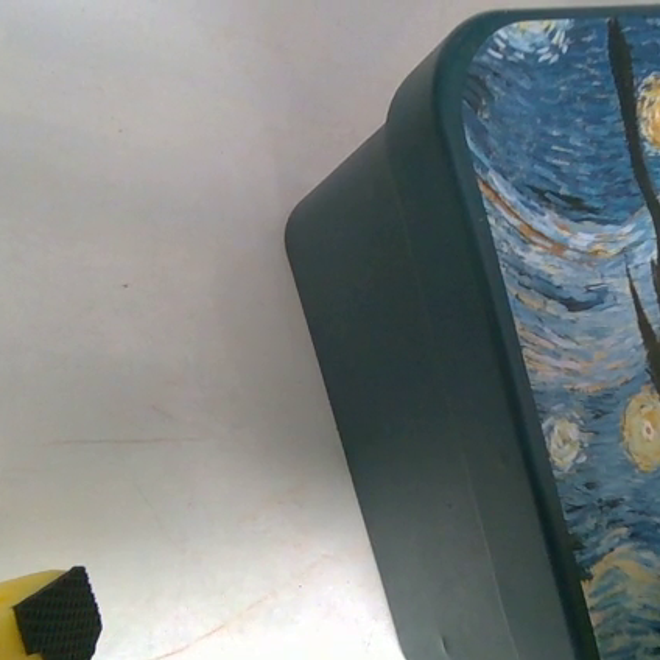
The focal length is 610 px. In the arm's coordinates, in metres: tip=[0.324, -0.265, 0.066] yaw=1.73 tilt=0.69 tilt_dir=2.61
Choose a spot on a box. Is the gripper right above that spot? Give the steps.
Box: pixel (430, 467)
Going straight down, the gripper lands at: (290, 541)
Error right in the picture ≈ 0.011 m
Error up in the picture ≈ 0.019 m
Picture right, in the arm's axes = (cos(yaw), sin(yaw)) = (cos(1.73), sin(1.73)) = (-0.159, 0.987)
Picture up, in the arm's axes = (-sin(yaw), cos(yaw)) = (-0.987, -0.159)
Move = error right × picture right + error up × picture up = 0.011 × (-0.159, 0.987) + 0.019 × (-0.987, -0.159) = (-0.021, 0.008) m
Target = tip + move = (0.324, -0.265) + (-0.021, 0.008) = (0.303, -0.257) m
Distance to move = √((-0.021)² + 0.008²) = 0.022 m
Lined up (within 0.02 m)? 0.022 ≥ 0.02, so no
